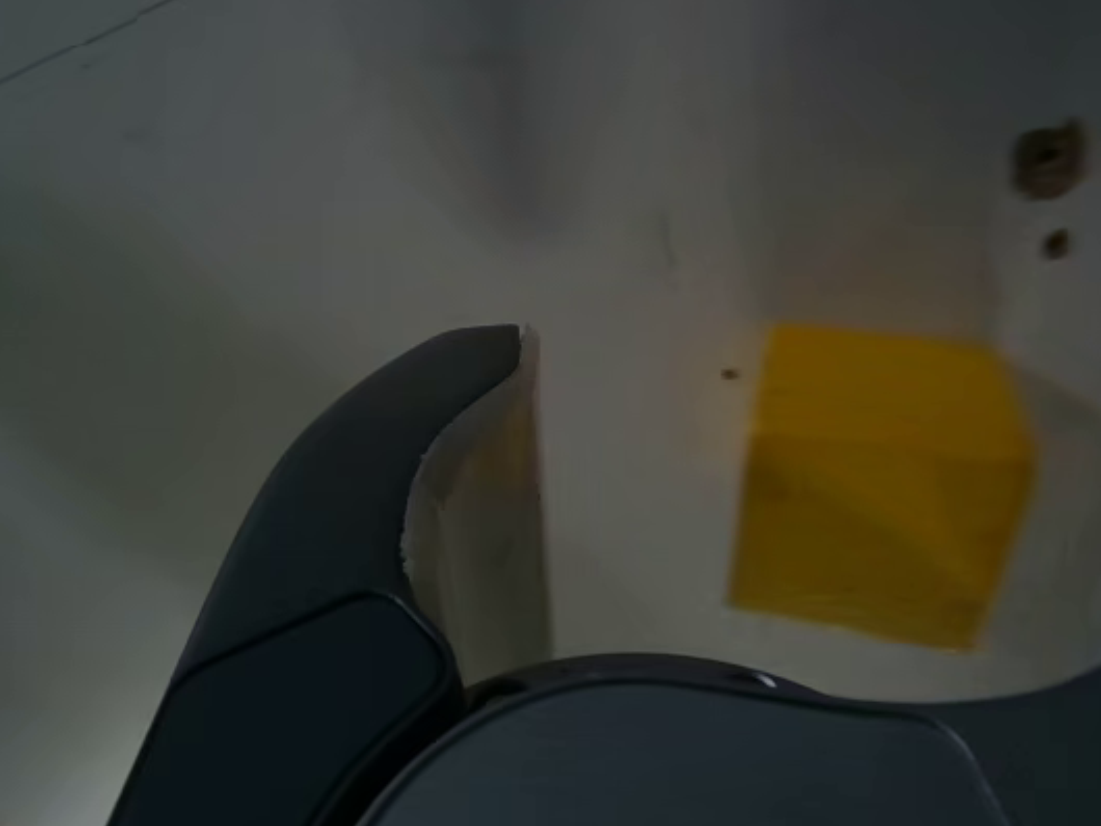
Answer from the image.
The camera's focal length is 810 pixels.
Prompt: Is the yellow cube near (x=881, y=480) small enough across to fit a 1 inch opening? (yes/no)
Response: no

